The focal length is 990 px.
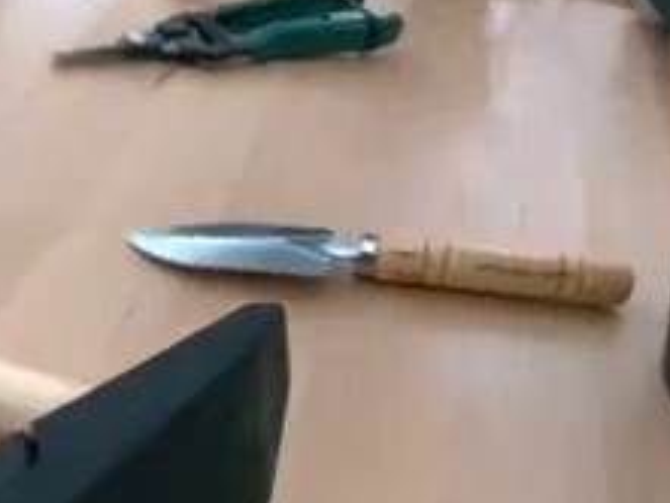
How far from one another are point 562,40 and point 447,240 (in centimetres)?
24.2

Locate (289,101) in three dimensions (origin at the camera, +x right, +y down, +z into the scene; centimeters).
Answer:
(-1.9, -6.6, 44.0)

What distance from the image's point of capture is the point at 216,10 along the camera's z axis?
483 mm

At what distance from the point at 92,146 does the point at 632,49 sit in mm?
315

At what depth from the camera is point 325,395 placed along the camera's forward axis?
296 millimetres

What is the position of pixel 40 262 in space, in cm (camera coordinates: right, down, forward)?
(-9.0, 0.3, 33.1)

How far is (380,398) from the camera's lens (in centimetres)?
29.8

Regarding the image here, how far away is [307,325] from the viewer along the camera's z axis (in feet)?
1.053

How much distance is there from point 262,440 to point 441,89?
386 mm

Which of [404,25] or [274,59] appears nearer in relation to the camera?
[274,59]

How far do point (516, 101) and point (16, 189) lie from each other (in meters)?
0.231

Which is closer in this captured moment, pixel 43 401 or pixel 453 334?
pixel 43 401

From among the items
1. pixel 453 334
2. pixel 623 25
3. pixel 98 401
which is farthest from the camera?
pixel 623 25

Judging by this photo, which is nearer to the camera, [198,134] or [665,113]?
[198,134]

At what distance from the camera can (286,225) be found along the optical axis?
351 mm

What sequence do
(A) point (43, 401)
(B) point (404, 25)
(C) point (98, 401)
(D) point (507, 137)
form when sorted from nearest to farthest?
(C) point (98, 401)
(A) point (43, 401)
(D) point (507, 137)
(B) point (404, 25)

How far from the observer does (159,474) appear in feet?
0.257

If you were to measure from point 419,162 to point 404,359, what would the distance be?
0.124 metres

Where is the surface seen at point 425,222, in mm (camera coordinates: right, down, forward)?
(36, -11, 376)

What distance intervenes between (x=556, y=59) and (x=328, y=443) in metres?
0.309

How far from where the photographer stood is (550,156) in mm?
431

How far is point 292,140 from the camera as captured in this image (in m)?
0.414

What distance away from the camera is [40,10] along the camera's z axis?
0.477 meters
